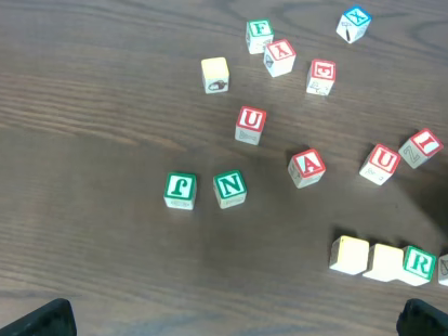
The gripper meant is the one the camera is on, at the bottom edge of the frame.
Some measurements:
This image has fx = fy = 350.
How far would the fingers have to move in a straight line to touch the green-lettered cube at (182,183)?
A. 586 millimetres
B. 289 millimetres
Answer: B
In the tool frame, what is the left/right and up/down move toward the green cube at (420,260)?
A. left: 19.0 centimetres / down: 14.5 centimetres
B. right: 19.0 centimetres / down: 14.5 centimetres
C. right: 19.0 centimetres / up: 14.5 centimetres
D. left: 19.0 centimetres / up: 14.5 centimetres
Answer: B
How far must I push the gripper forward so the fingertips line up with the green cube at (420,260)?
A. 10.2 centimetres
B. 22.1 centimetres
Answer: B
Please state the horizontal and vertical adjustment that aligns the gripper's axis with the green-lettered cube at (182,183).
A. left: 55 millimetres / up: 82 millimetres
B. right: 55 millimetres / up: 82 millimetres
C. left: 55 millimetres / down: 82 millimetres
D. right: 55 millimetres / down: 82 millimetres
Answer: C
